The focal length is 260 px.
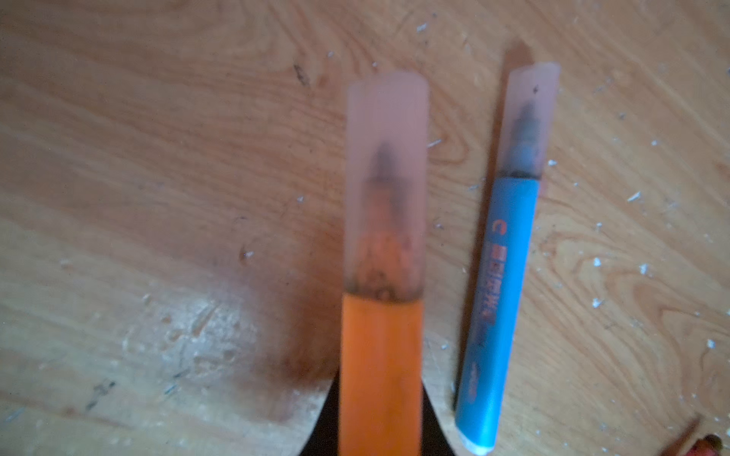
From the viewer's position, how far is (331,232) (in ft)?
0.298

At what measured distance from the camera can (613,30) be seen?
103mm

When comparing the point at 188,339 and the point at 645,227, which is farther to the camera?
the point at 645,227

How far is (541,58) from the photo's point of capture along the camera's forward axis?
99 millimetres

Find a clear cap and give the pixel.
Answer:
(386, 178)

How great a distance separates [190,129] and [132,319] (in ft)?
0.197

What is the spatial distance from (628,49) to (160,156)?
0.589 feet

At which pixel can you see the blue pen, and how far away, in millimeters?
(499,300), 92 millimeters

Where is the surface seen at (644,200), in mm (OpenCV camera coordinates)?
(123, -8, 115)

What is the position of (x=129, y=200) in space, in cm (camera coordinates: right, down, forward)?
(-7.4, -0.5, 7.8)

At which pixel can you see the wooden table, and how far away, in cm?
[158,158], 7.9 cm

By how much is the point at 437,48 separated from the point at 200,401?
14.2 cm

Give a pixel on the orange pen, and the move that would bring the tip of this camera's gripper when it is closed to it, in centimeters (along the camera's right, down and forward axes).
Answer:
[380, 375], offset (0.2, -2.7, -5.2)

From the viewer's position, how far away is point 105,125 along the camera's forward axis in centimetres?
7.5

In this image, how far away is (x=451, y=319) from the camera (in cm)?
10.4

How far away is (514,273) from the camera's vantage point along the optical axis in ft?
0.299

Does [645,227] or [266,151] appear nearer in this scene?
[266,151]

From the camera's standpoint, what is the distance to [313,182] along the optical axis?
0.088 meters

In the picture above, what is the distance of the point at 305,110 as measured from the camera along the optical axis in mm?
85

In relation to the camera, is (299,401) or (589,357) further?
(589,357)

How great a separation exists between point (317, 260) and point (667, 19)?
17.1 cm
